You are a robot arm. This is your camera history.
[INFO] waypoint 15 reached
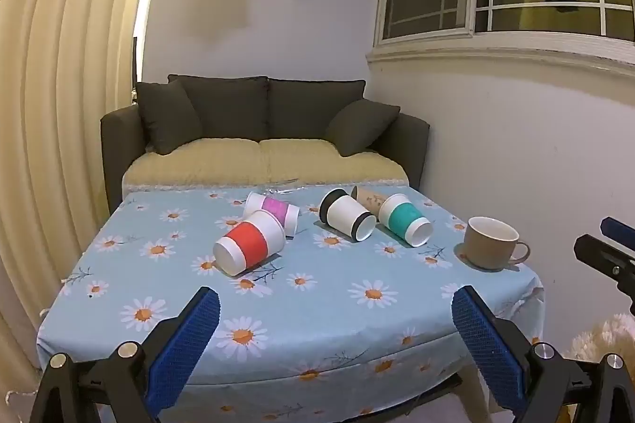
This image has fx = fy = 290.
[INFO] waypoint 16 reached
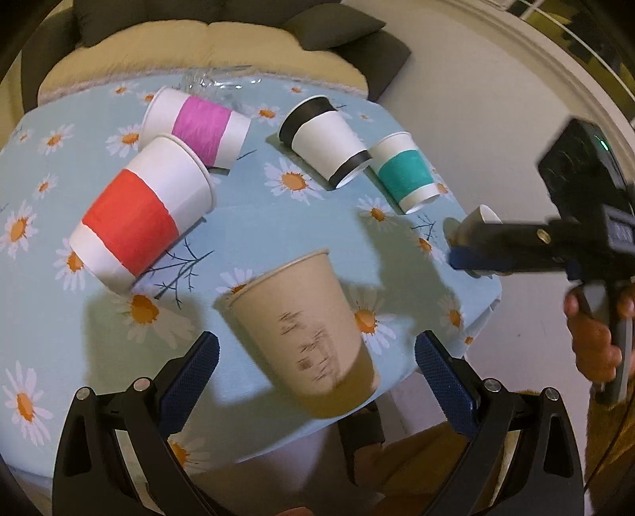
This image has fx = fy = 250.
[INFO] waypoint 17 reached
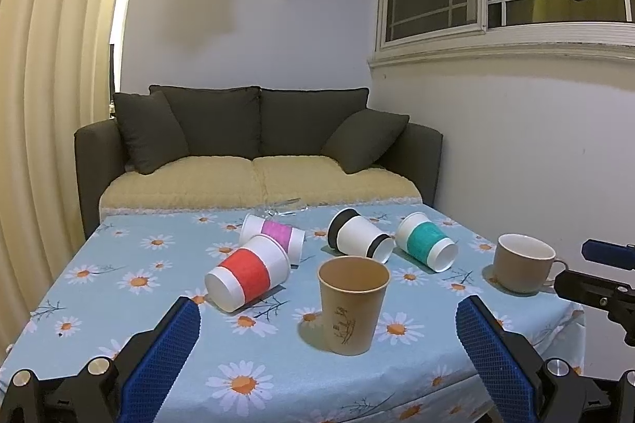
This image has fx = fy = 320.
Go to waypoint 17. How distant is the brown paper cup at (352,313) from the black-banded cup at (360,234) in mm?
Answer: 223mm
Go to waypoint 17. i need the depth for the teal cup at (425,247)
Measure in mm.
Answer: 492mm
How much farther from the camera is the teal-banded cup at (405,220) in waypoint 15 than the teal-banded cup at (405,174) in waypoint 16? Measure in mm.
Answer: 255mm
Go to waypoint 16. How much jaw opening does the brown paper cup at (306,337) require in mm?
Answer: 57mm
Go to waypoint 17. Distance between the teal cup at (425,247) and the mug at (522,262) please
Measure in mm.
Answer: 157mm
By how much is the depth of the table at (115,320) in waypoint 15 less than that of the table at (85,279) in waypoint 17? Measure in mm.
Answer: 107mm
